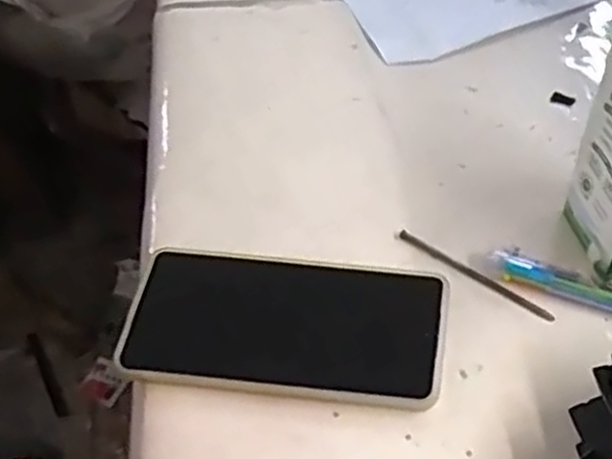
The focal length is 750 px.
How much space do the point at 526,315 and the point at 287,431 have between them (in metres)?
0.139

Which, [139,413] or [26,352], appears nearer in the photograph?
[139,413]

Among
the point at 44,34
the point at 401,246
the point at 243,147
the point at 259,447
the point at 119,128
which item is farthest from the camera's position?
the point at 119,128

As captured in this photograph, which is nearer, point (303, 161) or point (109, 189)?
point (303, 161)

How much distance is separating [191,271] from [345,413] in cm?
11.6

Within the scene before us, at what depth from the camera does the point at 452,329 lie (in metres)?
0.387

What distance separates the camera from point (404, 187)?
448 mm

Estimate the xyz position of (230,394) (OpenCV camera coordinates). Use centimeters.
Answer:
(-3.6, 8.2, 37.8)

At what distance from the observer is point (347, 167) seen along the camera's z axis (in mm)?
458

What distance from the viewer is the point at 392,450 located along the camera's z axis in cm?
35.6

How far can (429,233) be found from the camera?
42.9 cm

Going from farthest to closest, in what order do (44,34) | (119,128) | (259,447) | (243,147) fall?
(119,128)
(44,34)
(243,147)
(259,447)

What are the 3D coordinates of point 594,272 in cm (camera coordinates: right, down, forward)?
(15.8, 2.3, 39.4)

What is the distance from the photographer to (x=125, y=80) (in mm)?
1191

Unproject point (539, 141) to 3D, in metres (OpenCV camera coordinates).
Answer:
(0.146, -0.055, 0.455)

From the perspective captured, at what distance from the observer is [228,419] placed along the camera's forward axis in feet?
1.227

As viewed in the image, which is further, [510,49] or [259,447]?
[510,49]

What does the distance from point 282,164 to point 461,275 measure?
0.129 meters

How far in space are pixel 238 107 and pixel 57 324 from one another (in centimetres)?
81.9

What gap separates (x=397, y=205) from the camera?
440 mm

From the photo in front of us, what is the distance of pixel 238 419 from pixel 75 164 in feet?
3.085

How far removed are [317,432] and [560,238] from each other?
176 mm

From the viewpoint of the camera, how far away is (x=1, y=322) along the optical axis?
124.1cm
